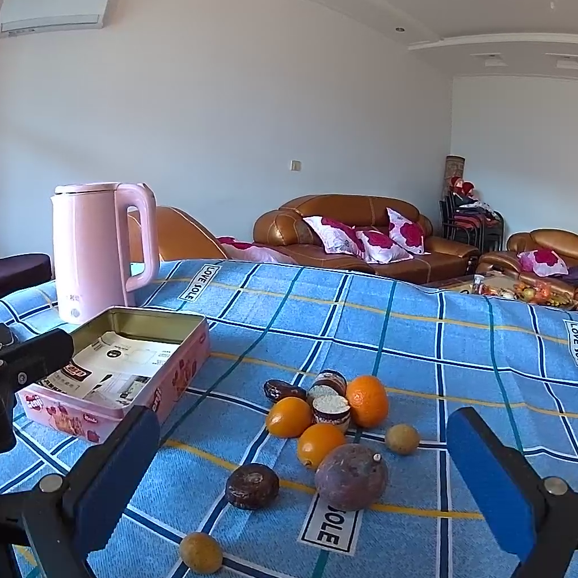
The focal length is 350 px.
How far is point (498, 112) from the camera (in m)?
3.384
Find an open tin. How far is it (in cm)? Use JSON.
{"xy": [126, 365], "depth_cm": 37.0}
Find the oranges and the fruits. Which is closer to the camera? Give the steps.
Oranges: at (366, 400), depth ≈ 28.7 cm
Fruits: at (326, 428), depth ≈ 25.6 cm
Depths: 25.6 < 28.7
Closer to the camera: fruits
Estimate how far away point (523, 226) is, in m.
3.468
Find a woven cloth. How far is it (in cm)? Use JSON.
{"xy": [410, 327], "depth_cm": 46.8}
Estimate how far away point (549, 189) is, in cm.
311.2
